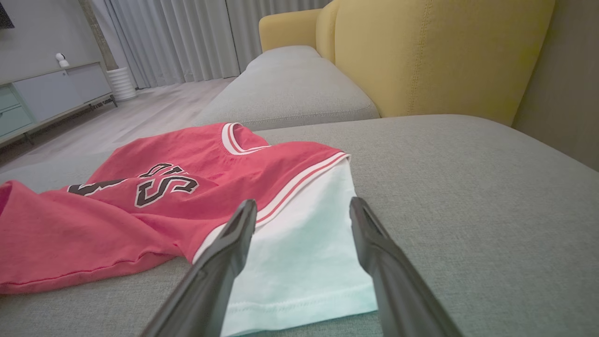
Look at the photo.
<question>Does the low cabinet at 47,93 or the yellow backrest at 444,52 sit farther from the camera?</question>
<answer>The low cabinet</answer>
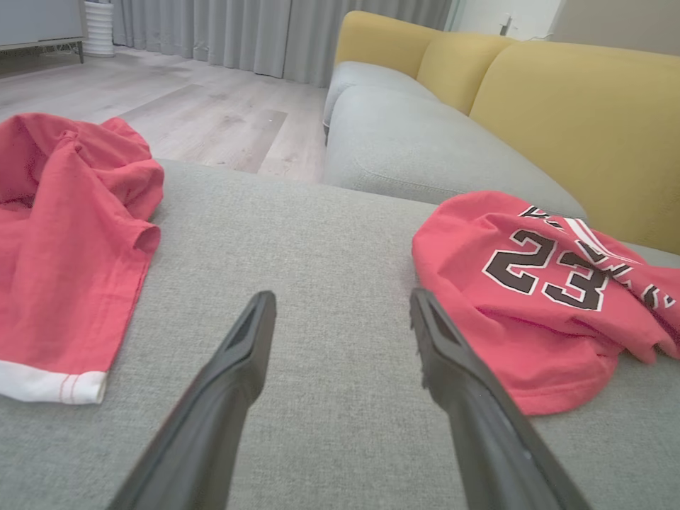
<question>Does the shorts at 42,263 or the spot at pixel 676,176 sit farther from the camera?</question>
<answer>The spot at pixel 676,176</answer>
